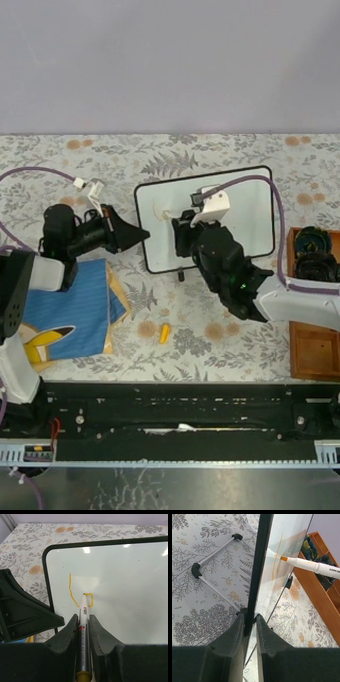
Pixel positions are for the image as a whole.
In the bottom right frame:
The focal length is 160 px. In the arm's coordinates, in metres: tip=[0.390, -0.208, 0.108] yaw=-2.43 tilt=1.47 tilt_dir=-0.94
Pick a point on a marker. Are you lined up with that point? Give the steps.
Marker: at (313, 567)
Where the gripper would land if lowered vertically: (251, 617)
Offset right in the image ≈ 0.024 m
Offset up in the image ≈ 0.035 m
Image right, in the arm's axes = (cos(yaw), sin(yaw)) = (cos(-2.43), sin(-2.43)) = (-0.757, -0.653)
Image up, in the arm's axes = (-sin(yaw), cos(yaw)) = (0.653, -0.757)
Move = offset right · image right + offset up · image up = 0.024 · (-0.757, -0.653) + 0.035 · (0.653, -0.757) = (0.005, -0.042) m
New position = tip + move = (0.390, -0.208) + (0.005, -0.042) = (0.395, -0.250) m
Distance to move = √(0.005² + (-0.042)²) = 0.042 m
Lined up (within 0.02 m)? 0.042 ≥ 0.02, so no
